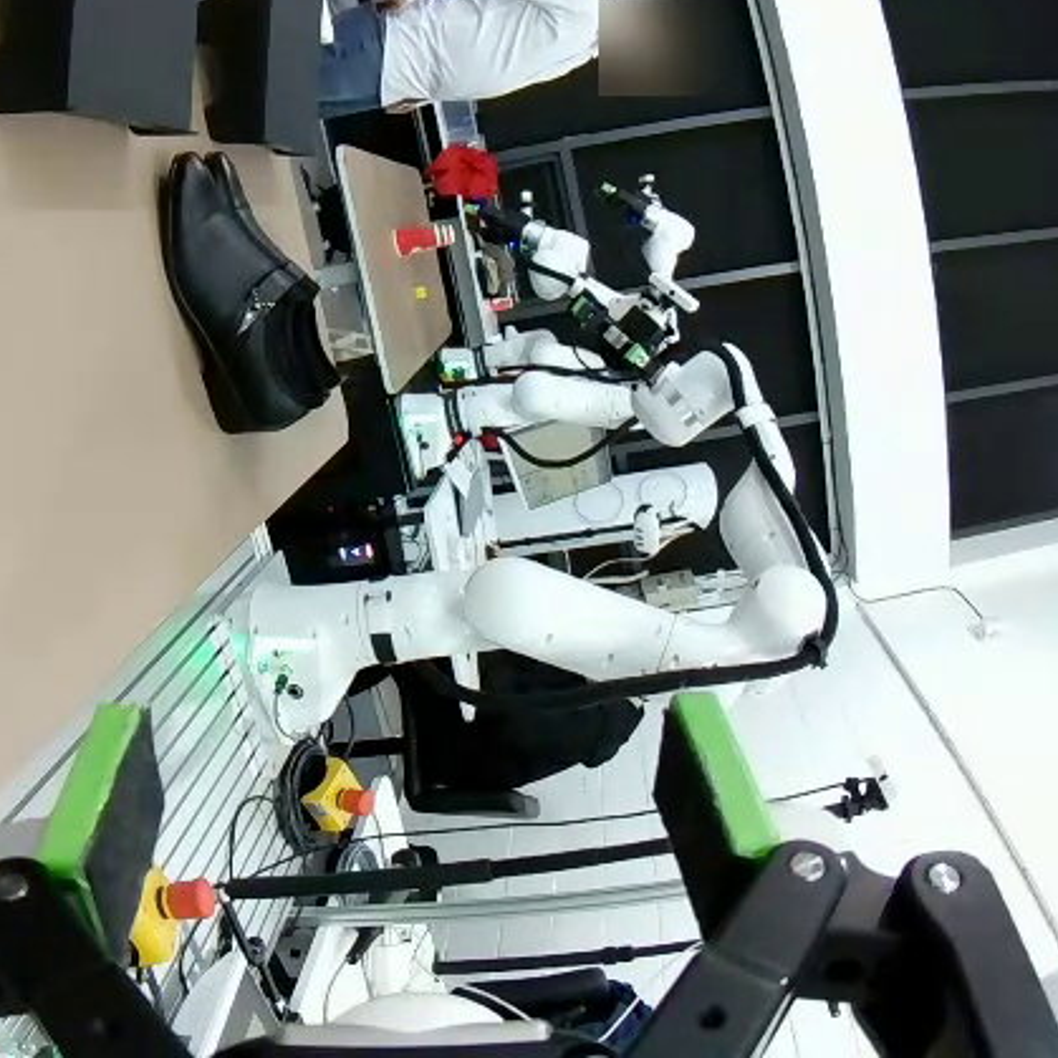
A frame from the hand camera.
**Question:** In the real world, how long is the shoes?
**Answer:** Approx. 26.5 cm.

